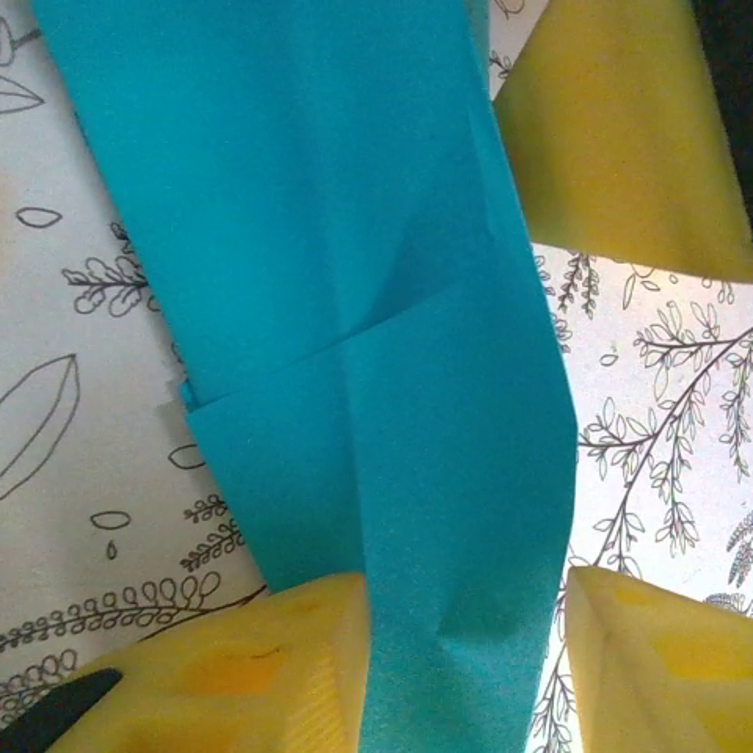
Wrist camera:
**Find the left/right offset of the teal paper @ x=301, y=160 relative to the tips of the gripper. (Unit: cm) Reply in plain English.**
Measured left/right from the fingertips, the teal paper @ x=301, y=160 sits 2.4 centimeters to the left.

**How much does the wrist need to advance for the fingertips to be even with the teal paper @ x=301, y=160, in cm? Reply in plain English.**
In the pointing direction, the distance still to close between the jaws and the teal paper @ x=301, y=160 is 2.3 centimeters.

